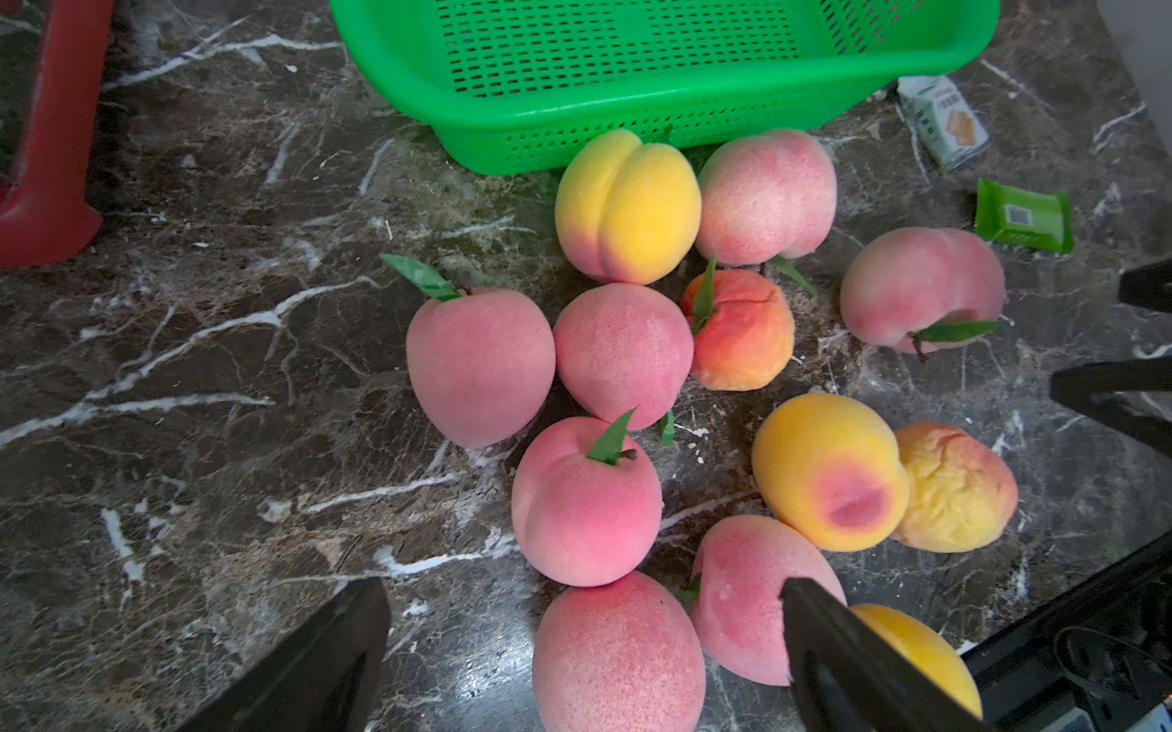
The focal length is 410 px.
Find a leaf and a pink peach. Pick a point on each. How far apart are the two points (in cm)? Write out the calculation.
Leaf: pixel (417, 272), depth ≈ 19.8 cm
Pink peach: pixel (620, 331), depth ≈ 20.4 cm
Offset across the image ≈ 10.2 cm
Depth offset = 20.4 − 19.8 = 0.6 cm
Straight-line distance = √(offset across the image² + depth offset²) = √(10.2² + 0.6²) = 10.2 cm
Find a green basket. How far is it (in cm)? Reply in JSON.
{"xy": [522, 77], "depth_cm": 28.6}
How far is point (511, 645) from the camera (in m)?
0.236
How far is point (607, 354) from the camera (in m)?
0.204
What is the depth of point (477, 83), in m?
0.281
